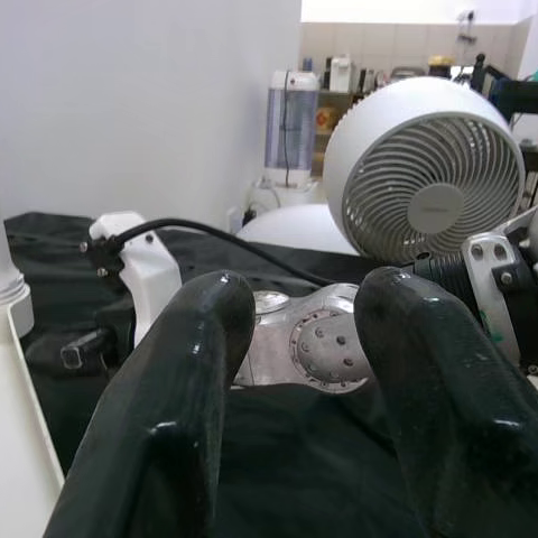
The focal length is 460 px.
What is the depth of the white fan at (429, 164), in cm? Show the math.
True size ≈ 22.0 cm
Edges: (332, 213), (506, 126)
Size in pixels = √((506 − 332)² + (213 − 126)²) = 195 px
Distance = focal length × true size ÷ size in pixels = 460 × 22.0 ÷ 195 = 51.9 cm
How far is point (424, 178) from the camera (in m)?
0.544
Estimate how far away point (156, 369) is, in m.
0.062
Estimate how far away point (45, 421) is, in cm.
28.5
